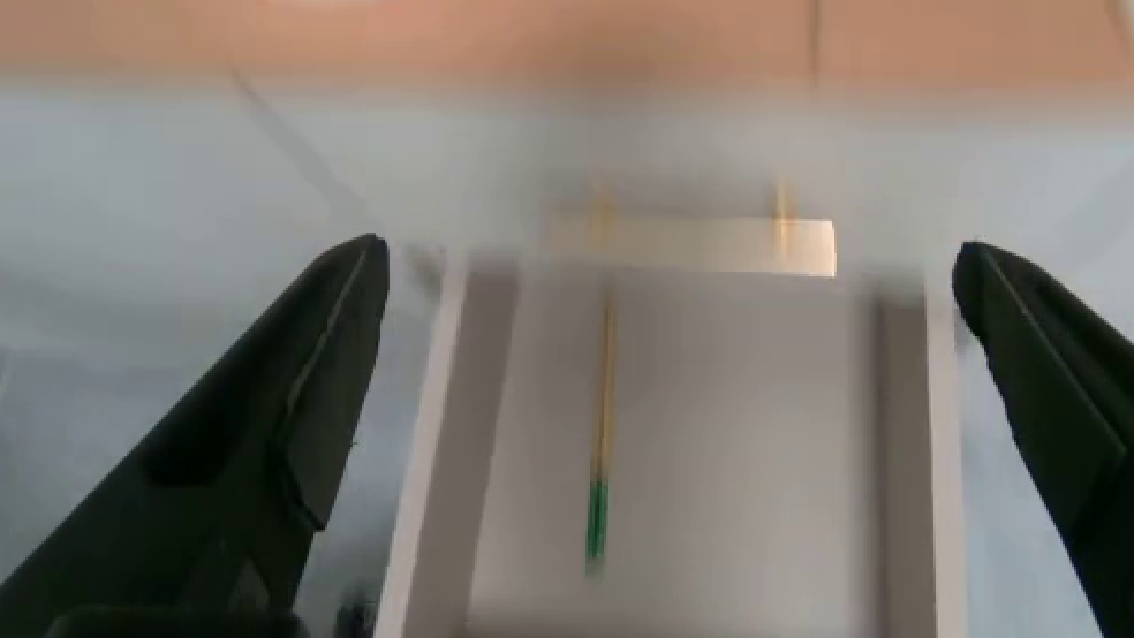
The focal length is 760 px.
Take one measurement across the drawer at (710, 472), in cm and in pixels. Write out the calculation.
Actual size ~ 34.4 cm
Opposite edges: (410, 466), (959, 477)
Size in pixels = sqrt((959 - 410)**2 + (477 - 466)**2) = 549 px
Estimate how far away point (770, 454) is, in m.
0.608
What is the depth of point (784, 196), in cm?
32.8
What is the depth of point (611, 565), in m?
0.592
